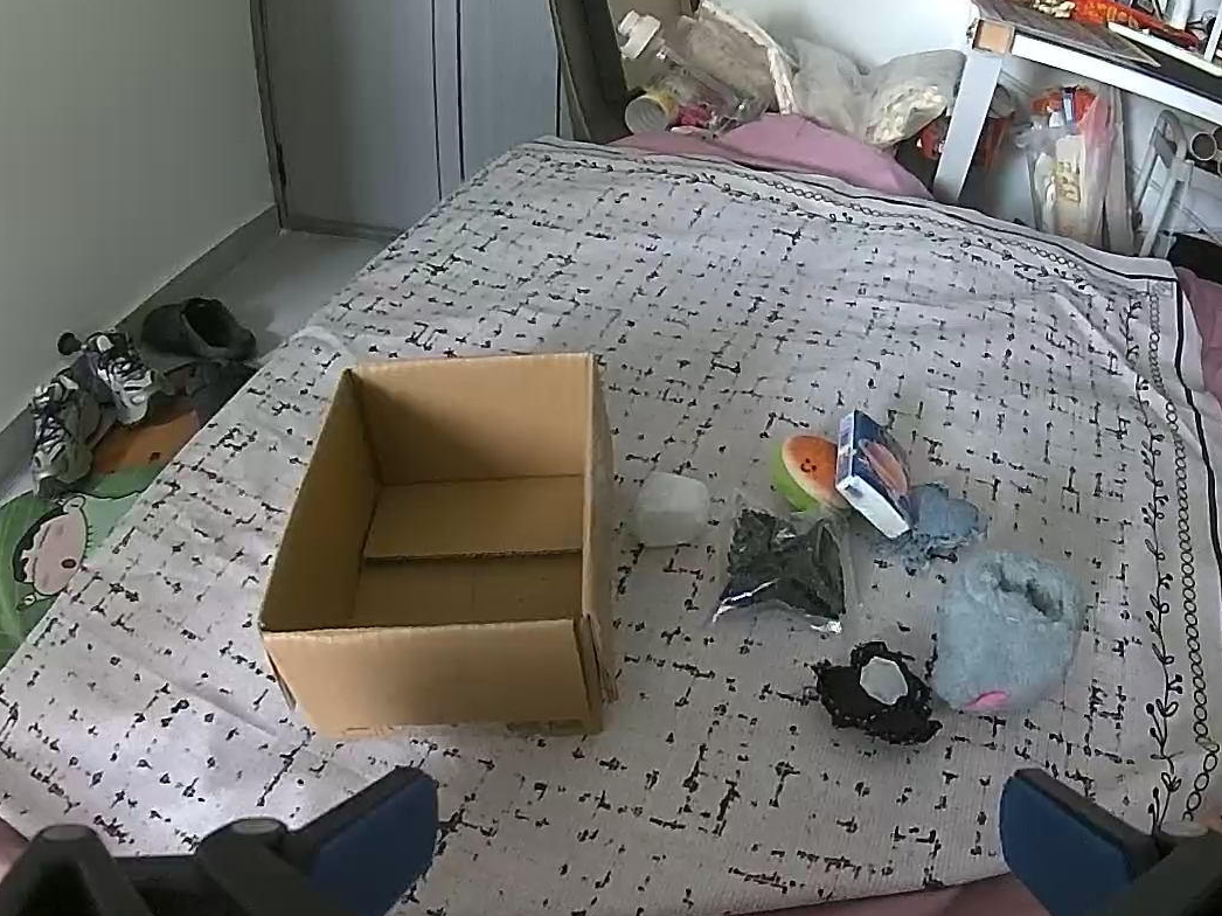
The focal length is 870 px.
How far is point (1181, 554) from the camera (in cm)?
55.0
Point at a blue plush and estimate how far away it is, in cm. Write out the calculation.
Pixel: (1013, 608)
Edges: (999, 712), (1017, 554)
Apparent size = √((1017 − 999)² + (712 − 554)²) = 159 px
Actual size ≈ 8.2 cm
Distance = focal length × actual size / apparent size = 870 × 8.2 / 159 = 44.9 cm
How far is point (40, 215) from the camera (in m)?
1.036
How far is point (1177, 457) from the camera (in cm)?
61.7
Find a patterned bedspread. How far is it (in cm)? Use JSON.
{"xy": [741, 303], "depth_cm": 70.7}
